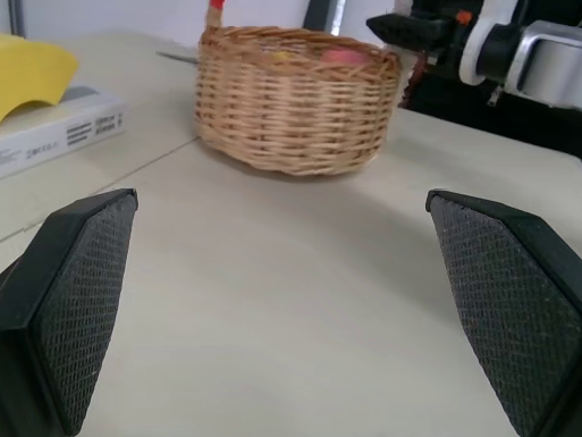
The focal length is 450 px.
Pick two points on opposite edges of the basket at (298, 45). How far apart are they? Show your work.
True size ~ 19.0 cm
Edges: (207, 12), (403, 83)
Size in pixels = sqrt((403 - 207)**2 + (83 - 12)**2) = 208 px
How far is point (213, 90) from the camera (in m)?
0.399
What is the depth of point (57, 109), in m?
0.397
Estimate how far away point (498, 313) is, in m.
0.076
